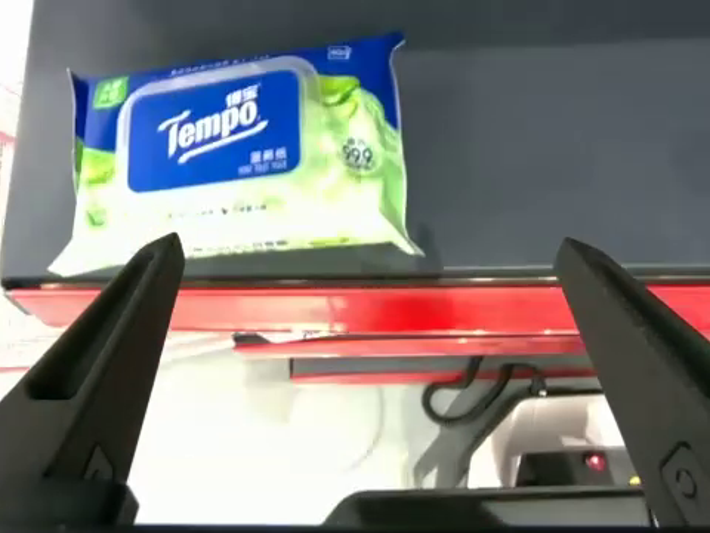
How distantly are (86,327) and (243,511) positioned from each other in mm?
1214

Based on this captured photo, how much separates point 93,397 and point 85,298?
24.6cm

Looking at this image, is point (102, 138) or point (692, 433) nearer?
point (692, 433)

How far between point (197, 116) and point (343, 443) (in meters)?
1.032

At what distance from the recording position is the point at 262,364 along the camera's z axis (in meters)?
1.185

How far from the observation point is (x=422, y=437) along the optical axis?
113.8 centimetres

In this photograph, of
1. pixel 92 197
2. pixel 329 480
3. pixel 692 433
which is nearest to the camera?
pixel 692 433

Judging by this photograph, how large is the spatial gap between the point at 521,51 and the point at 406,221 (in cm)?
12.2

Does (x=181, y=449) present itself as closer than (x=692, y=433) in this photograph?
No

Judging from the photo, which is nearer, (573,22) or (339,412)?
(573,22)

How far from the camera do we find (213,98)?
9.74 inches

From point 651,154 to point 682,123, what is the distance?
0.081 ft

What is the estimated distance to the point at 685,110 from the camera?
0.274 m

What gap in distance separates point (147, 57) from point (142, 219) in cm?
12.5

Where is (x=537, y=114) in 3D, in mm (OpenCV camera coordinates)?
(103, -86, 279)

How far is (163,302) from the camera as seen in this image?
11.1cm

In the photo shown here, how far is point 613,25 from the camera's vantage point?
0.286 metres

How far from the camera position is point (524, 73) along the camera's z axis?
0.932ft

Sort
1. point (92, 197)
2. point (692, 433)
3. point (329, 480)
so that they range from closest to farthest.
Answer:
point (692, 433), point (92, 197), point (329, 480)

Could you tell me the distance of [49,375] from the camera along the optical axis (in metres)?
0.080

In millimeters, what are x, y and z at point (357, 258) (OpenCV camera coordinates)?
(1, -5, 272)

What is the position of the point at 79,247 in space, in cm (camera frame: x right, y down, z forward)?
(-14.7, -1.0, 25.2)

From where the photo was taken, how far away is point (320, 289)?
27.4 centimetres
